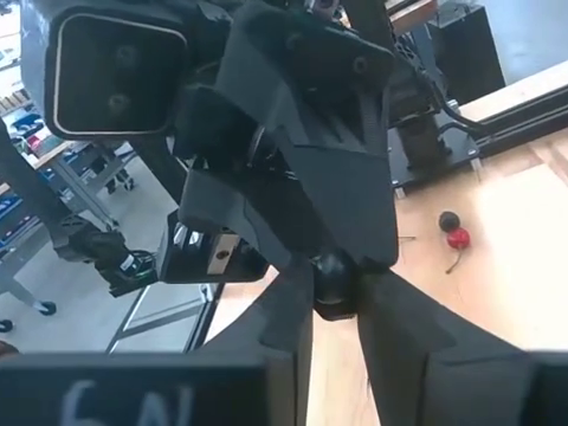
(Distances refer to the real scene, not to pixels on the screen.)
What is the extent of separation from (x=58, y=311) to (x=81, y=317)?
0.44 m

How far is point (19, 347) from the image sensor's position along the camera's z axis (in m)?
2.78

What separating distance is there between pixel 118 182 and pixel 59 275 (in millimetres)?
1309

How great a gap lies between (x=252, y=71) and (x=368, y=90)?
0.04m

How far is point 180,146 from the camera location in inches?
6.15

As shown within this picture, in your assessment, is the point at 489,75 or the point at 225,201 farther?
the point at 489,75

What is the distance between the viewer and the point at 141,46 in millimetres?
136

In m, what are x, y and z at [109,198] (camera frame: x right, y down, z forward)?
(-2.091, -0.179, 4.686)

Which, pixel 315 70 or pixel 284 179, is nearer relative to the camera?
pixel 315 70

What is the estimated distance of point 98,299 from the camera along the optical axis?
272.5 centimetres

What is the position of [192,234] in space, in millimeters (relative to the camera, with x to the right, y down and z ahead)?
(-44, 10, 187)

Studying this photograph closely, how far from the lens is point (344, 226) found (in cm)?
10.0

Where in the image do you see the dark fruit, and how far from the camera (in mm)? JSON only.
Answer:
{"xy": [331, 282], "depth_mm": 102}

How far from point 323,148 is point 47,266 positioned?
185.09 inches

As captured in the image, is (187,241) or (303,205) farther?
(187,241)

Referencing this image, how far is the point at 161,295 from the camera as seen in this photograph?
2332 mm

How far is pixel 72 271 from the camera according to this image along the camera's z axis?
3.56m

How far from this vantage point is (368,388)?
342 mm
